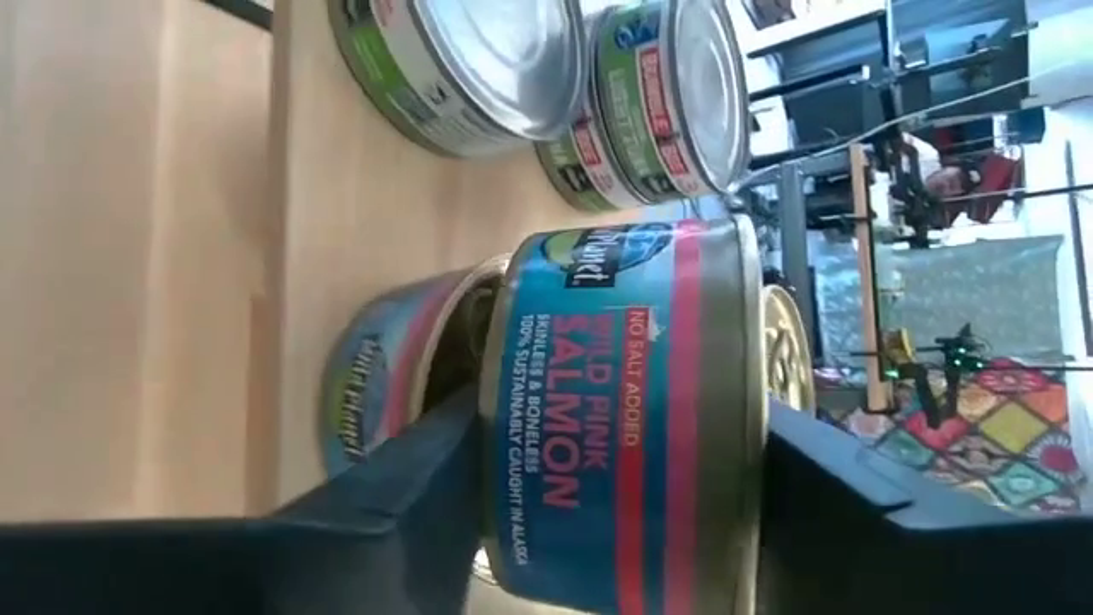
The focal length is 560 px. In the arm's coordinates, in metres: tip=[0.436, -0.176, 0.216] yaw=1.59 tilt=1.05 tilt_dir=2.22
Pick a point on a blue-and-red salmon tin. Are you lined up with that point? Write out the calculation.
Blue-and-red salmon tin: pixel (624, 410)
Going straight down, the gripper lands at: (163, 404)
Gap right in the image ≈ -0.021 m (as if seen from straight overhead; perspective puts the point's pixel right of the landing spot)
Gap up in the image ≈ -0.002 m
Image right, in the arm's axes = (cos(yaw), sin(yaw)) = (cos(1.59), sin(1.59)) = (-0.019, 1.000)
Image up, in the arm's axes = (-sin(yaw), cos(yaw)) = (-1.000, -0.019)
Move = gap right × image right + gap up × image up = -0.021 × (-0.019, 1.000) + (-0.002) × (-1.000, -0.019) = (0.002, -0.021) m
New position = tip + move = (0.436, -0.176) + (0.002, -0.021) = (0.438, -0.197) m
Distance to move = √(0.002² + (-0.021)²) = 0.021 m
Lined up (within 0.02 m)? 0.021 ≥ 0.02, so no
